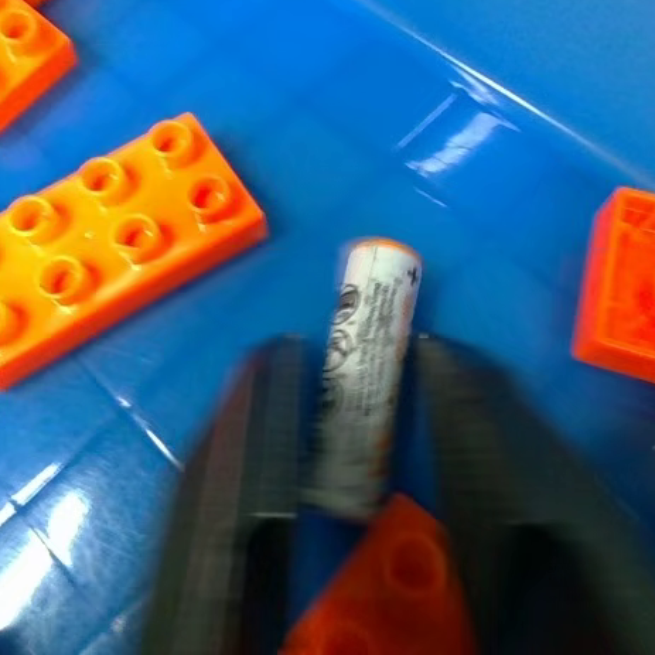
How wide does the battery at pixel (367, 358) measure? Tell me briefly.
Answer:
In reality, the battery at pixel (367, 358) is 0.5 inches wide.
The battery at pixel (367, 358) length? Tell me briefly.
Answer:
The true length of the battery at pixel (367, 358), not its pixel size, is 1.9 inches.
